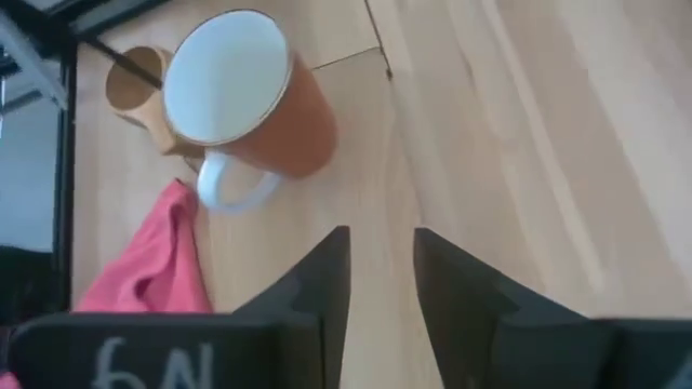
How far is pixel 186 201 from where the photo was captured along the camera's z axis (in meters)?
0.39

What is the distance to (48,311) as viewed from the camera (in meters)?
0.42

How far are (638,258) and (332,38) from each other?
1.176 ft

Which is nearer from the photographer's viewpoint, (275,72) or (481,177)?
(275,72)

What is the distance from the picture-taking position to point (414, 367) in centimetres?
25.8

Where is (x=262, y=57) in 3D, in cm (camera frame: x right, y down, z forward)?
(-5.2, -8.4, 21.7)

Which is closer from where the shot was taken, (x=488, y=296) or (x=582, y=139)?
(x=488, y=296)

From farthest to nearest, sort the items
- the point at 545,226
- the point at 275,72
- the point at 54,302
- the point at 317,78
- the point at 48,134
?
the point at 48,134 > the point at 54,302 > the point at 317,78 > the point at 545,226 > the point at 275,72

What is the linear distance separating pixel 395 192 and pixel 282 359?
257mm

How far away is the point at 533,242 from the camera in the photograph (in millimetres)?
294

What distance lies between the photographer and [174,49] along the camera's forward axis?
1.556ft

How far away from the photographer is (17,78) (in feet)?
1.82

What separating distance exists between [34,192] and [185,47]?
0.43 meters

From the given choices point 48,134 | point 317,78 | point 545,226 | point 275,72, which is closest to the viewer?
point 275,72

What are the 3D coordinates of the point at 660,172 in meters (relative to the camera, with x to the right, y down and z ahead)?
(0.252, -0.017, 0.279)

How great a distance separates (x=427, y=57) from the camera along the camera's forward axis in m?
0.36

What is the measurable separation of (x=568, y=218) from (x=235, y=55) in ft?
0.94

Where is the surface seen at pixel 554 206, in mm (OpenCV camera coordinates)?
(176, 11, 296)

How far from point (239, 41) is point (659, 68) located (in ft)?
1.12

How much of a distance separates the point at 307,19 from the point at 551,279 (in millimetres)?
375

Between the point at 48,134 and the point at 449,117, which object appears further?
the point at 48,134

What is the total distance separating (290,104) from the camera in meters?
0.22

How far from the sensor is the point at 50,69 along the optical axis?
509 millimetres
